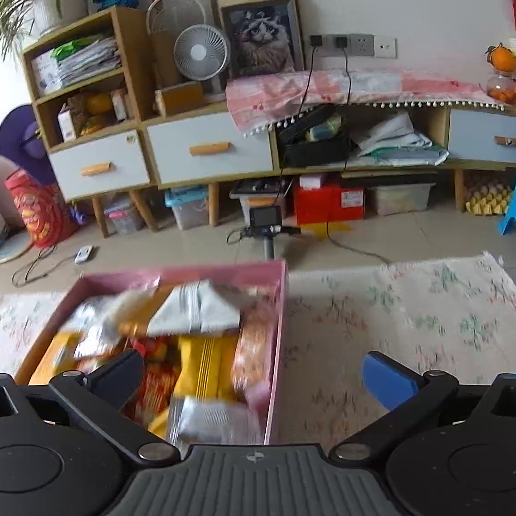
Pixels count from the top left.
**Question:** For a two-finger grasp, how wide is the box at pixel <334, 202>?
**Answer:** ~13.0 centimeters

**Question:** Where along the depth axis is the fan at pixel <201, 46>, counting from the camera?
**Answer:** ~85.7 centimeters

